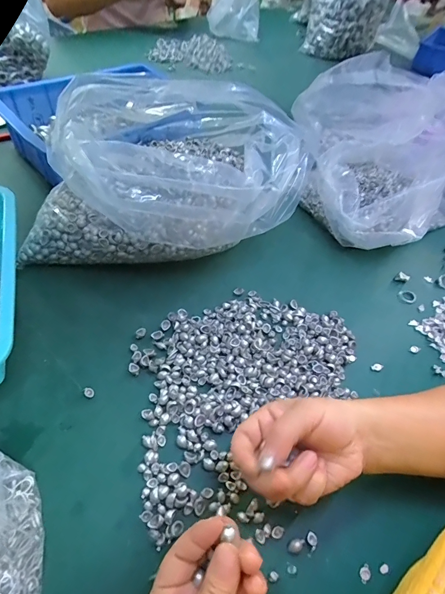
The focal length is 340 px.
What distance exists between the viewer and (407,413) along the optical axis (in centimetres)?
28.6

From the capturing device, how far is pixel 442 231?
55.8 centimetres

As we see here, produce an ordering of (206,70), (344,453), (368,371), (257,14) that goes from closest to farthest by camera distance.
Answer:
(344,453) → (368,371) → (206,70) → (257,14)

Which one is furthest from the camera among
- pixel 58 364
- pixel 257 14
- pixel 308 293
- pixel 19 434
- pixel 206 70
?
pixel 257 14

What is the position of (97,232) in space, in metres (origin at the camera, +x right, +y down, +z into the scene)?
(-0.151, -0.078, 0.415)

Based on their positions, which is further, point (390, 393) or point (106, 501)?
point (390, 393)

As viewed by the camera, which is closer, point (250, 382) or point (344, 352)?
point (250, 382)

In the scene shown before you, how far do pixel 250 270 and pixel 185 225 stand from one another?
4.65 inches

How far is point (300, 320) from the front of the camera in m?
0.423

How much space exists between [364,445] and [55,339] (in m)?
0.321

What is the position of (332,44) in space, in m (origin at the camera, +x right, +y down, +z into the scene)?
(0.308, -0.704, 0.960)

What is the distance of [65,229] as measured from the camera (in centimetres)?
41.1

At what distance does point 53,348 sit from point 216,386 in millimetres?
179

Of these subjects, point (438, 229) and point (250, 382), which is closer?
point (250, 382)

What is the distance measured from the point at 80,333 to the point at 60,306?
4.8 centimetres

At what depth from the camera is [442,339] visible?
1.392 ft

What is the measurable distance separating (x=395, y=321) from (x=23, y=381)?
440mm

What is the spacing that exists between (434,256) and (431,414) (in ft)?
1.029

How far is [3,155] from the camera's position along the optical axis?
578mm

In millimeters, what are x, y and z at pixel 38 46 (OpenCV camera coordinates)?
(-355, -482, 663)

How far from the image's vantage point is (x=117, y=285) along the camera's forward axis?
0.437 m

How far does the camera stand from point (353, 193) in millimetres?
490

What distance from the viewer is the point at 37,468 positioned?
298 mm
